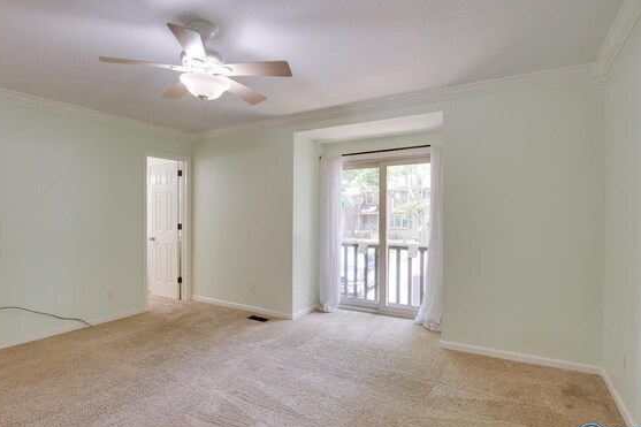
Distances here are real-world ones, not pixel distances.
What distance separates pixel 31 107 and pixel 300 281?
11.1 feet

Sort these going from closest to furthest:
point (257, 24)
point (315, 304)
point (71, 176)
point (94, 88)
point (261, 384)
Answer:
1. point (257, 24)
2. point (261, 384)
3. point (94, 88)
4. point (71, 176)
5. point (315, 304)

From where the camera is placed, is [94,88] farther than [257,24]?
Yes

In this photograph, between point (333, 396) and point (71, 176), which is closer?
point (333, 396)

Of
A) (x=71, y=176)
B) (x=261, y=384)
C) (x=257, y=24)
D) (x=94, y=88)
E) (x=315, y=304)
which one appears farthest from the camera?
(x=315, y=304)

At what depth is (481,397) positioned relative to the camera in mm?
2379

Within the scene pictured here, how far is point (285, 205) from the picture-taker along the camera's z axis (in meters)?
4.22

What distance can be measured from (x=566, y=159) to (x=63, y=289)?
5.00 metres

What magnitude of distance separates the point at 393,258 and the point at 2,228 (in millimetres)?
4162

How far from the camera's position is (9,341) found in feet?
10.7

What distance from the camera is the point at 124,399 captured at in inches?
92.3

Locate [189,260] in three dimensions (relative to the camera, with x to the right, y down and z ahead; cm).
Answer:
(-192, 69, 499)

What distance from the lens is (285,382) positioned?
260cm

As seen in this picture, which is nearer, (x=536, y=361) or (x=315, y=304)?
(x=536, y=361)

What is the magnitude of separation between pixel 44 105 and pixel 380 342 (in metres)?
4.18

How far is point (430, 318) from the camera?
385cm

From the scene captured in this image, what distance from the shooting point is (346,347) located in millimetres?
3311

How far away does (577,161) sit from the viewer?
274 centimetres

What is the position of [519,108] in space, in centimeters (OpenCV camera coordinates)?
(170, -89, 294)

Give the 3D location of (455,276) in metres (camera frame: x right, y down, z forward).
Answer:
(1.27, 0.60, 3.22)

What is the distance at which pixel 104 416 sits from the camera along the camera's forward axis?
2.15 m

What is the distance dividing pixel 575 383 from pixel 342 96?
3084mm

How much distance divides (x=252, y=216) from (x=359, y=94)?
6.79 feet
